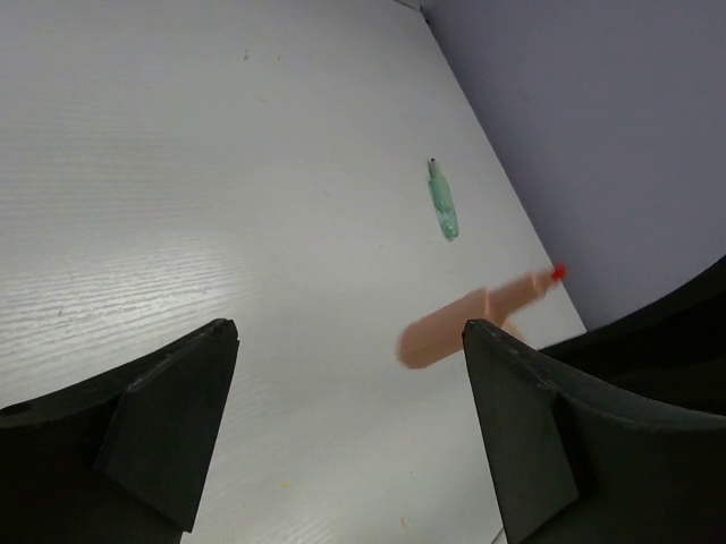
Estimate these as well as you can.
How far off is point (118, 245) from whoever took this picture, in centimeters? 27.6 cm
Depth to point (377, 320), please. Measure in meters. 0.402 m
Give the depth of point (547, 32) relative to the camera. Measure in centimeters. 71.3 cm
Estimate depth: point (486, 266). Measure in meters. 0.570 m
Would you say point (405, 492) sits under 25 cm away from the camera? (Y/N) N
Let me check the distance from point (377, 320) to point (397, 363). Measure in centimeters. 4.2 cm
